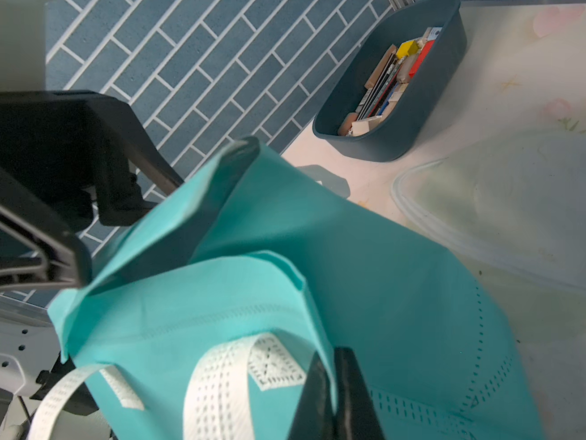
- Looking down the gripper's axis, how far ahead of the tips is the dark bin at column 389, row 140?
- It's 0.304m.
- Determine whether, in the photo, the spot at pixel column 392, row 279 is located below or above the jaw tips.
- In the photo, the spot at pixel column 392, row 279 is above the jaw tips.
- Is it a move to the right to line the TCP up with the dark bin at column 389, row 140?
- Yes.
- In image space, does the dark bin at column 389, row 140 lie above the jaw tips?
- Yes.
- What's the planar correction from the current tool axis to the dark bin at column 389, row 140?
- It's 0.077m right and 0.032m down in the gripper's frame.
